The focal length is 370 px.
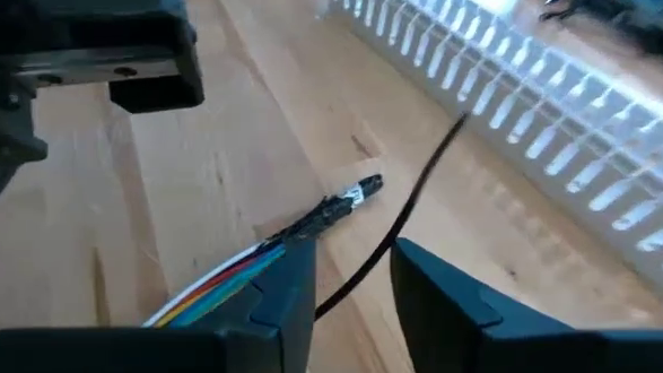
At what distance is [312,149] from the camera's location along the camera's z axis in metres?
0.21

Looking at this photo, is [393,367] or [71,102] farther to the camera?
[71,102]

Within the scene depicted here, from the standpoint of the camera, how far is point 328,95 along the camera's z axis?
9.73 inches

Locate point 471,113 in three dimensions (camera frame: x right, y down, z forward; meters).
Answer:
(0.089, -0.046, 0.235)

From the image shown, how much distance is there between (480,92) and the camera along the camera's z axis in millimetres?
224

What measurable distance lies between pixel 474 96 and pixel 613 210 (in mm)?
96

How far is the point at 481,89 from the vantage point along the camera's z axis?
222mm

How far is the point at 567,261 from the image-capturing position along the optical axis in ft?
0.63

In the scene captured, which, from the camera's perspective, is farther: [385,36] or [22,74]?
[385,36]

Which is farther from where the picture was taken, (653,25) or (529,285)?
(653,25)

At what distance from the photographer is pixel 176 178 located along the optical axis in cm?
19.0

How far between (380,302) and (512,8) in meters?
0.35

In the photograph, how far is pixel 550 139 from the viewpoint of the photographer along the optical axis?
7.91 inches

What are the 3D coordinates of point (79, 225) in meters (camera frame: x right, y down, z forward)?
(-0.117, 0.018, 0.167)

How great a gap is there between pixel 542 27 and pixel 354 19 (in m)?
0.19

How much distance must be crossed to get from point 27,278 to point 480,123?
249 mm

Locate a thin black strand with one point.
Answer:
(395, 231)

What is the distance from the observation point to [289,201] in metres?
0.19
